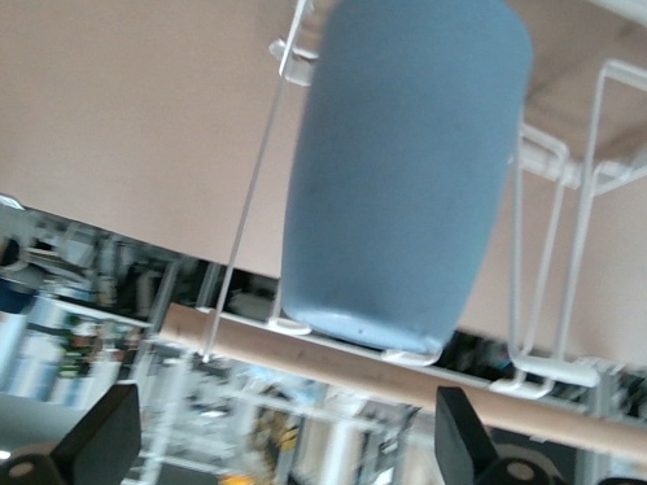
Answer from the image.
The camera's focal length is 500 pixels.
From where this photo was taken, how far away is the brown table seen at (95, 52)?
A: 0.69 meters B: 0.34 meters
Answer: B: 0.34 meters
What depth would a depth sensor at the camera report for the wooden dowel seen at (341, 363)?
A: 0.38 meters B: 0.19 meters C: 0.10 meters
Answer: B: 0.19 meters
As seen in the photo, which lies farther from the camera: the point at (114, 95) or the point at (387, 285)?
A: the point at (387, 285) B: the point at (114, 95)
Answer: B: the point at (114, 95)
